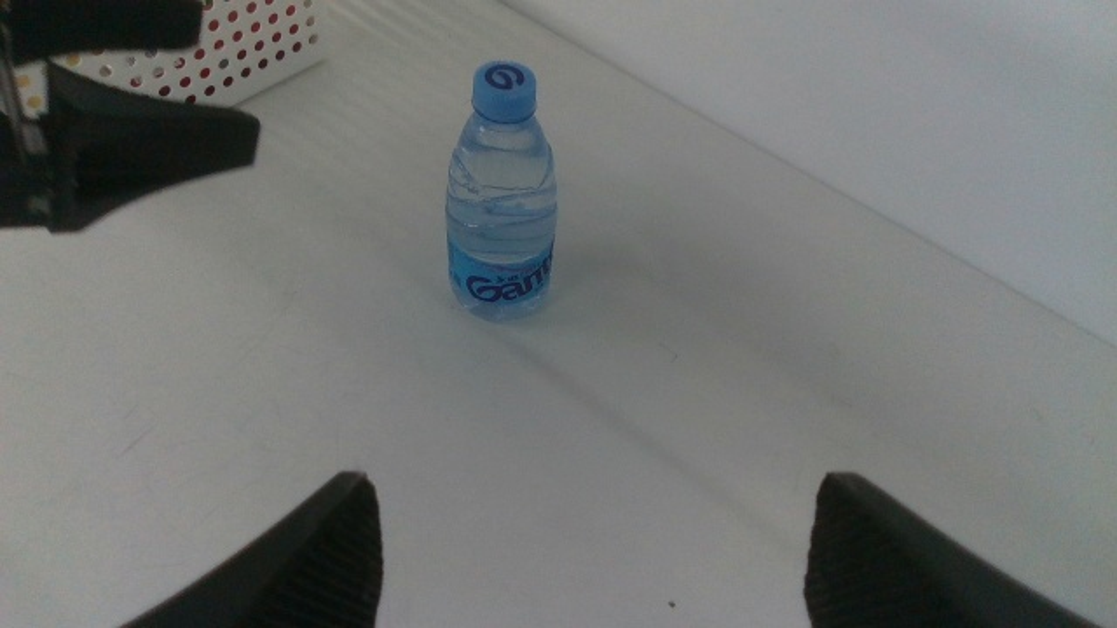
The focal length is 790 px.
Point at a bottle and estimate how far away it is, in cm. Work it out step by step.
Location: (503, 199)
Edges: (447, 190), (555, 190)
Size in pixels = 555 − 447 = 108 px
Actual size ≈ 6.0 cm
Distance = focal length × actual size ÷ size in pixels = 790 × 6.0 ÷ 108 = 43.9 cm
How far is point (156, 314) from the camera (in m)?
0.490
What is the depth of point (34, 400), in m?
0.447
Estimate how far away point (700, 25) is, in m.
0.612
